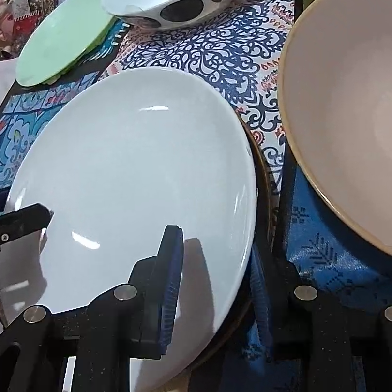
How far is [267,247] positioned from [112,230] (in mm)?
99

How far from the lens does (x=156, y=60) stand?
20.9 centimetres

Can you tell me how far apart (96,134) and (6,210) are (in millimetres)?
99

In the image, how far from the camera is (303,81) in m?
0.122

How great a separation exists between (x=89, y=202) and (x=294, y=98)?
136 mm

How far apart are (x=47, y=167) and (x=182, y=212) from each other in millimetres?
120

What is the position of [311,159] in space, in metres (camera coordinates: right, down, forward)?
(0.045, -0.014, 0.109)

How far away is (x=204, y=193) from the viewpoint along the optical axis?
14.1 centimetres

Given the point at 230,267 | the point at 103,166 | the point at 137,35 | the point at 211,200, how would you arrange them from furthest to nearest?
the point at 137,35
the point at 103,166
the point at 211,200
the point at 230,267

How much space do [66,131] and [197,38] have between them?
0.393 feet

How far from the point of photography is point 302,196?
0.491ft

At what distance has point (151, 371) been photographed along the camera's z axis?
0.384ft

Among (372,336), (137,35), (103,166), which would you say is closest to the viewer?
(372,336)

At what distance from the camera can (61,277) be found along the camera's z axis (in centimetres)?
17.4

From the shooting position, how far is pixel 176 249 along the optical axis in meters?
0.111

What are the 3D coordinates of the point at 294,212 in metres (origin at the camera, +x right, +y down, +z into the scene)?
(0.051, 0.009, 0.149)

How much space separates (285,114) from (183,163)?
2.43 inches

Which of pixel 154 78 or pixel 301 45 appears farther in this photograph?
pixel 154 78

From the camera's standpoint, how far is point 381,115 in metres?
0.136

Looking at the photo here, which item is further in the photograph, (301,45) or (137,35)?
(137,35)

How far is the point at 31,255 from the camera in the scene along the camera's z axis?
0.613ft

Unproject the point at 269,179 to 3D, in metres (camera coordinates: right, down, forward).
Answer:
(0.039, -0.009, 0.156)

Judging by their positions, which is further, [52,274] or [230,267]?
[52,274]
